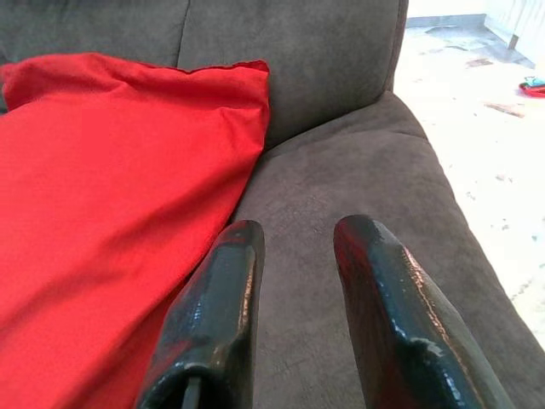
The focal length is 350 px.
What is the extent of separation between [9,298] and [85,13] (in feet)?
1.32

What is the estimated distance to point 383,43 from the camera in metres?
0.45

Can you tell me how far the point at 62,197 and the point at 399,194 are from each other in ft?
1.08

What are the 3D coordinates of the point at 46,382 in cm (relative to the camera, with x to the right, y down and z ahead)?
(-14.7, 11.9, 22.2)

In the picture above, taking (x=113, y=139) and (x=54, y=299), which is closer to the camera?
(x=54, y=299)

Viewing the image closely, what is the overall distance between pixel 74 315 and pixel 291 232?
188mm

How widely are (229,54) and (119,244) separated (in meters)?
0.28

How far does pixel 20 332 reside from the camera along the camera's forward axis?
243 millimetres

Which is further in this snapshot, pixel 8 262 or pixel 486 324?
pixel 8 262

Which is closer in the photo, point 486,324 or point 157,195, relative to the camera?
point 486,324

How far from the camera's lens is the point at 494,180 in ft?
4.03

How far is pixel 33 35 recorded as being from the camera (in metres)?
0.50

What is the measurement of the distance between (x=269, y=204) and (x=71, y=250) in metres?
0.19

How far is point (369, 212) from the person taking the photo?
314 mm

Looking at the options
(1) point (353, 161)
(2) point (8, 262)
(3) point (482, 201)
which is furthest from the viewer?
(3) point (482, 201)

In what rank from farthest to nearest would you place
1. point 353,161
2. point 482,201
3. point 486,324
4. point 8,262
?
point 482,201
point 353,161
point 8,262
point 486,324

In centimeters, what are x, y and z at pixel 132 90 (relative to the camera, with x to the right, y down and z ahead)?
(-18.5, -14.3, 45.3)

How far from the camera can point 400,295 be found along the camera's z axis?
0.204 ft

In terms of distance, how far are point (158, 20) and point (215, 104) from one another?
143 millimetres

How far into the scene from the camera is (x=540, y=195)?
1153mm

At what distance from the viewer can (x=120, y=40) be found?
47.4 cm

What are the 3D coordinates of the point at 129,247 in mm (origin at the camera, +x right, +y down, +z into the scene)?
(-126, 43, 304)

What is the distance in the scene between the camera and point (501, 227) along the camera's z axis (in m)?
1.05
